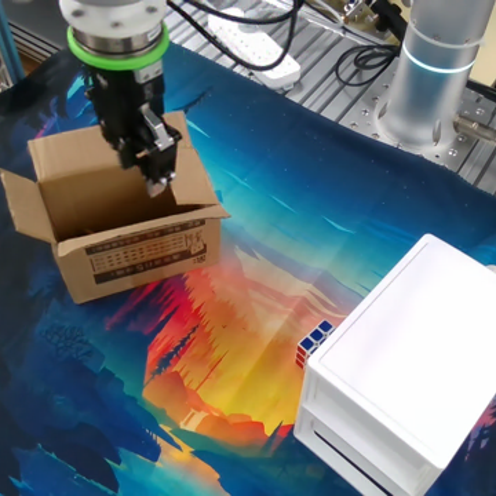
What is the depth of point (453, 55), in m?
0.995
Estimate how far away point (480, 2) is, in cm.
92.3
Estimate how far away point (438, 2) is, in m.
0.938
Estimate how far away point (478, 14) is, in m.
0.942
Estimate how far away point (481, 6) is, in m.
0.931
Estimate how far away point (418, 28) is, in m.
0.989
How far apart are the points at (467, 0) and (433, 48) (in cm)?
9.4
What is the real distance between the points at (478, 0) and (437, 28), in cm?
7.3
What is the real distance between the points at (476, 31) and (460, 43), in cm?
2.8
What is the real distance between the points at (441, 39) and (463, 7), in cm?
6.1
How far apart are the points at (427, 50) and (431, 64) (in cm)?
2.5
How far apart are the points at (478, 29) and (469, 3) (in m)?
0.058
